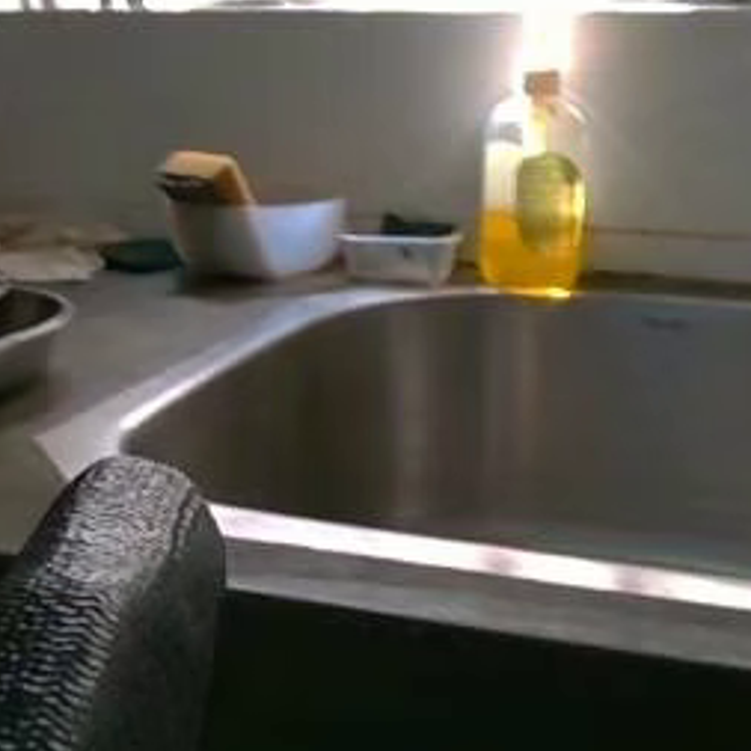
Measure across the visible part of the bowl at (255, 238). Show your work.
Real span ~ 11.4 cm
Endpoints: (173, 238), (336, 238)
Apparent span = 336 - 173 = 163 px
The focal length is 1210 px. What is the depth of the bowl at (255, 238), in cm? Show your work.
Distance = focal length * real span / apparent span = 1210 * 11.4 / 163 = 84.6 cm
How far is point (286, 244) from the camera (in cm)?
82.6
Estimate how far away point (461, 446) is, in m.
0.831
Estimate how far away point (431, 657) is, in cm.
35.4
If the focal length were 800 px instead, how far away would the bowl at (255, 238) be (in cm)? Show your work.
Distance = focal length * real span / apparent span = 800 * 11.4 / 163 = 56.0 cm
